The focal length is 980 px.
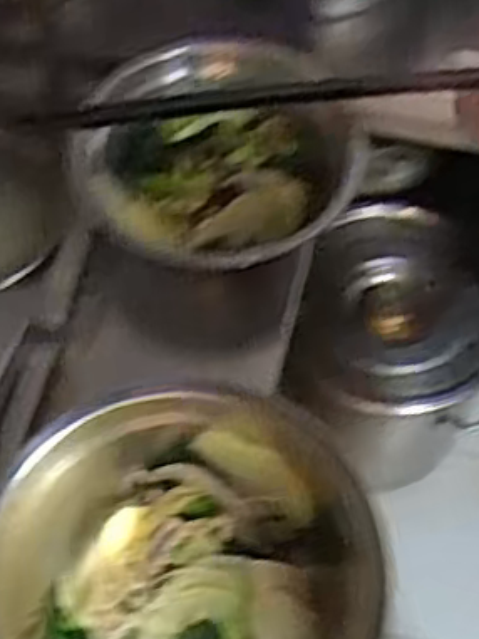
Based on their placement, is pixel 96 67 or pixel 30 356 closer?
pixel 30 356

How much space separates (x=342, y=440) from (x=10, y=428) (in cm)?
61.9

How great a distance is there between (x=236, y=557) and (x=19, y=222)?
407 millimetres

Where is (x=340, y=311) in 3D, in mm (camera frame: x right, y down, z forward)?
(127, -9, 1235)

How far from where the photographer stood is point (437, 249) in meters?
1.261

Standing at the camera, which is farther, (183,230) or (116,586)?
(183,230)

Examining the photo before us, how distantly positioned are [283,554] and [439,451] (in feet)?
2.958

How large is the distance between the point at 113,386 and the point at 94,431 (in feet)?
0.680

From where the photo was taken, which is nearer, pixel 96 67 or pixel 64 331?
pixel 64 331

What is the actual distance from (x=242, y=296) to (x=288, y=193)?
0.081 m

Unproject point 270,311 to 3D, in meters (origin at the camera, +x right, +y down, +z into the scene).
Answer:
(0.022, -0.005, 0.706)

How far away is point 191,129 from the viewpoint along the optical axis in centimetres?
71.1

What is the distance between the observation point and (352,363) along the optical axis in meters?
1.214

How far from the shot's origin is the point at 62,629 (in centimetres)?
47.2

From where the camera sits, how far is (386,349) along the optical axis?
3.997 feet

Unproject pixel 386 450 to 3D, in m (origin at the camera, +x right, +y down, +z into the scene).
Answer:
(0.186, 0.167, 1.237)

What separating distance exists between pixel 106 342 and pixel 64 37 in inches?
11.52

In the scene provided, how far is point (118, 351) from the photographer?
2.251 feet

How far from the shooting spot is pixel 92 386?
685mm

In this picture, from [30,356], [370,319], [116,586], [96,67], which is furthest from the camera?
[370,319]

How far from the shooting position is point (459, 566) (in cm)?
137.1

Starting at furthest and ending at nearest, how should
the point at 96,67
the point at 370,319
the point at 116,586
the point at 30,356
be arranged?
the point at 370,319 > the point at 96,67 > the point at 30,356 > the point at 116,586

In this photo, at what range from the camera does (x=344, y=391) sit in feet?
3.930
